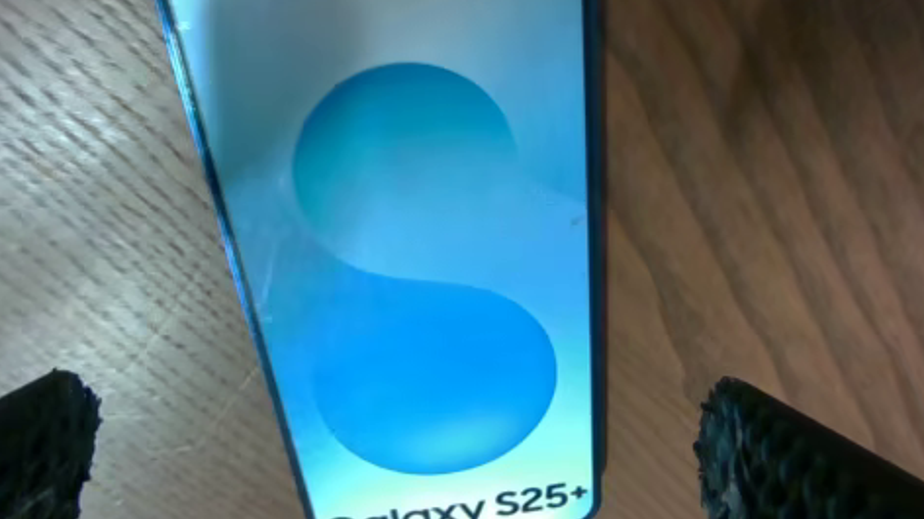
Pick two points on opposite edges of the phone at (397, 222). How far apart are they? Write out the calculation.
Actual size ≈ 7.8 cm
Edges: (225, 248), (597, 194)
Size in pixels = √((597 − 225)² + (248 − 194)²) = 376 px
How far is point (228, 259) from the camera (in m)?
0.135
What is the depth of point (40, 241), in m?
0.131
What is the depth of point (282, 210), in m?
0.129
